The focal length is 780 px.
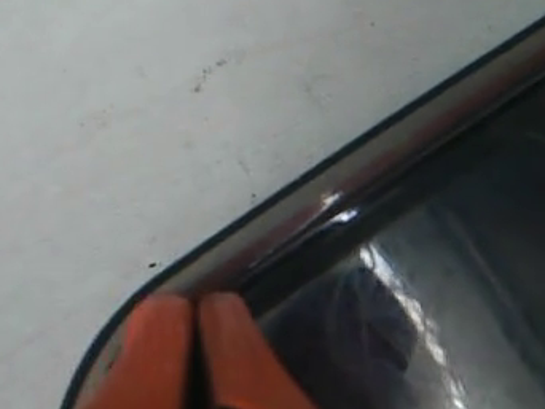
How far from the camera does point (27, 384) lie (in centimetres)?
19.1

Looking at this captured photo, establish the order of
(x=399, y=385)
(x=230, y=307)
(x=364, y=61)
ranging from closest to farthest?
1. (x=230, y=307)
2. (x=399, y=385)
3. (x=364, y=61)

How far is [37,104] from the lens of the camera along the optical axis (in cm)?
20.0

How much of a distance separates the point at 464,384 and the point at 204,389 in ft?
0.359

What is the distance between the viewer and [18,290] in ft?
0.634

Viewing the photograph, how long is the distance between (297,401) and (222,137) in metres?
0.130

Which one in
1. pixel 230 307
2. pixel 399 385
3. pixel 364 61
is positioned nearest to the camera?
pixel 230 307

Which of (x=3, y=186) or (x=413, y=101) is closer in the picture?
(x=3, y=186)

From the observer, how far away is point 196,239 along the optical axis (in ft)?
0.674

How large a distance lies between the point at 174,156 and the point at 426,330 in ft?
0.249

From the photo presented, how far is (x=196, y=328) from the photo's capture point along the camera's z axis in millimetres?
104

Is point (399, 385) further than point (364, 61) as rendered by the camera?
No

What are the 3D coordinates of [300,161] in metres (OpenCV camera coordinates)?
(0.008, -0.012, 0.215)

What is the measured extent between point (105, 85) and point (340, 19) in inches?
2.73

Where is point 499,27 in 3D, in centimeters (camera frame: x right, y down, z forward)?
(6.5, -5.1, 23.4)

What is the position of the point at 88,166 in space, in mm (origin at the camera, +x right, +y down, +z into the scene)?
(-48, -10, 201)

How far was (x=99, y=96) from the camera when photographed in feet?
0.670

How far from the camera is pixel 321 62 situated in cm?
22.0

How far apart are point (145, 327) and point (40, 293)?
0.100m

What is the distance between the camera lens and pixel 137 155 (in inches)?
8.05

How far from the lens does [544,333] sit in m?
0.197

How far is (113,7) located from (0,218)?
0.213 ft

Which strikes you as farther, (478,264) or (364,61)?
(364,61)
